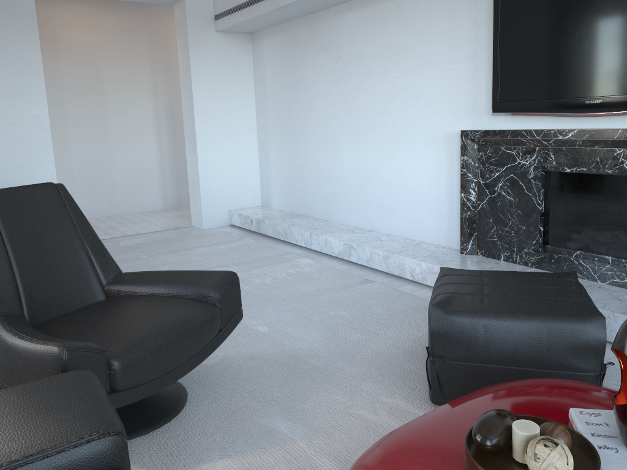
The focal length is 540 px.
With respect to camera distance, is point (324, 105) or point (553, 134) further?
point (324, 105)

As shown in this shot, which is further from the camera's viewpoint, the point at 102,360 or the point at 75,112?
the point at 75,112

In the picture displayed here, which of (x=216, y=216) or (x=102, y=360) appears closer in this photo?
(x=102, y=360)

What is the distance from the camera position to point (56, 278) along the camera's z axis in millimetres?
2048

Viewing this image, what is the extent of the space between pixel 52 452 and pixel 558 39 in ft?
8.77

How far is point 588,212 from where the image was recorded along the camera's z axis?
2766 mm

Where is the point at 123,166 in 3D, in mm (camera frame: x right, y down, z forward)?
(-2249, -550, 6419)

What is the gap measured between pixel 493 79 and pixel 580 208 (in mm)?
831

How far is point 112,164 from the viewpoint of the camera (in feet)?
20.8

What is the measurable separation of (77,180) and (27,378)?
16.6 feet

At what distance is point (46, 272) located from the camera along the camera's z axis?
2.02 m

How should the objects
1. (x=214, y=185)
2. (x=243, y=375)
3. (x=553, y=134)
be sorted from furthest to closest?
(x=214, y=185) > (x=553, y=134) > (x=243, y=375)

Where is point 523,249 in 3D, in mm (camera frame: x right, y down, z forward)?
(1185, 204, 3066)

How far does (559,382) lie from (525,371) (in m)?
0.32

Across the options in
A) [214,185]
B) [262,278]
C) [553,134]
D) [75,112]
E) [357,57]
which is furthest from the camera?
[75,112]

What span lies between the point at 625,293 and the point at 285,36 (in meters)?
3.51

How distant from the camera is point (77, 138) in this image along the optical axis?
6.10 m

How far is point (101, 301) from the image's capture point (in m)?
2.15

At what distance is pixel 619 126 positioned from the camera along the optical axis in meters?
2.57

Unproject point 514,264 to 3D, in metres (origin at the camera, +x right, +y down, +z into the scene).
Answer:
(1.15, 0.29, 3.11)

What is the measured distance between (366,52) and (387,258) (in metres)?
1.56

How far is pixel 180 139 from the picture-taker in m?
6.77

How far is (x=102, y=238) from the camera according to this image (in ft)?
16.8
